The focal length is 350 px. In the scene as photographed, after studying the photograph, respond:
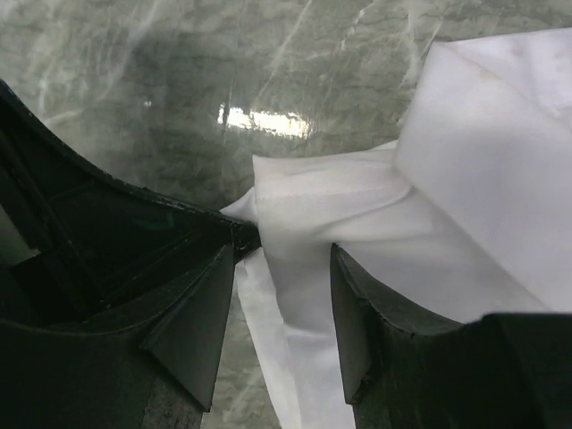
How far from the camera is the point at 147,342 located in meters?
0.064

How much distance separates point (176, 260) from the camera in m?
0.149

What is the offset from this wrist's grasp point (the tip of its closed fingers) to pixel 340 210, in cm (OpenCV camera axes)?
(2.6, -2.0, 0.8)

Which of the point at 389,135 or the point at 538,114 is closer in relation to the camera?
the point at 538,114

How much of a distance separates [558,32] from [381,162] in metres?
0.094

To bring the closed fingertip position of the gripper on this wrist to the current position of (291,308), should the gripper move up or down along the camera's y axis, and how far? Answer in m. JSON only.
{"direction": "down", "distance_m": 0.030}

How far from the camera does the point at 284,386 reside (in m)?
0.196

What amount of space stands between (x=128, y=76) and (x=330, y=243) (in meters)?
0.141

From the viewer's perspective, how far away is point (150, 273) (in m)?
0.140

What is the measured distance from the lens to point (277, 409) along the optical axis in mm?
197

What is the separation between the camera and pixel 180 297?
0.298ft

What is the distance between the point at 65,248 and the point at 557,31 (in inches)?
8.36

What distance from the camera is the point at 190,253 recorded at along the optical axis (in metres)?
0.154

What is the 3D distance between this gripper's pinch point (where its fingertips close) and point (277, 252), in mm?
15

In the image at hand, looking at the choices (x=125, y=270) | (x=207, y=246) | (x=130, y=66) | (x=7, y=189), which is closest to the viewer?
(x=7, y=189)

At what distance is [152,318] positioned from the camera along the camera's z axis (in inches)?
2.96

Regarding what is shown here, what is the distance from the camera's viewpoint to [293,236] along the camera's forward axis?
6.30 inches

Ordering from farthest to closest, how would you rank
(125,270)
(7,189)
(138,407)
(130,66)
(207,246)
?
(130,66)
(207,246)
(125,270)
(7,189)
(138,407)

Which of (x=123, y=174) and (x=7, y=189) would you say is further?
(x=123, y=174)

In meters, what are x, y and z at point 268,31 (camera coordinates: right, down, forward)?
(-0.012, -0.091, 0.176)

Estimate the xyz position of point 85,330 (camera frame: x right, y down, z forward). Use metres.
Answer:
(-0.037, 0.021, 0.062)

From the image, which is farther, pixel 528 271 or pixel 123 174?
pixel 123 174

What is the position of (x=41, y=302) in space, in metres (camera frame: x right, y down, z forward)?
(-0.079, 0.028, 0.110)

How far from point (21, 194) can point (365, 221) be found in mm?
126

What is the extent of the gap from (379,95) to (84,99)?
162 mm

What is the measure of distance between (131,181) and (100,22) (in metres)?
0.087

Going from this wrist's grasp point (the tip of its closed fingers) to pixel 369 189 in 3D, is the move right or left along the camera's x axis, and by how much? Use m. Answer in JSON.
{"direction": "right", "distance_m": 0.040}
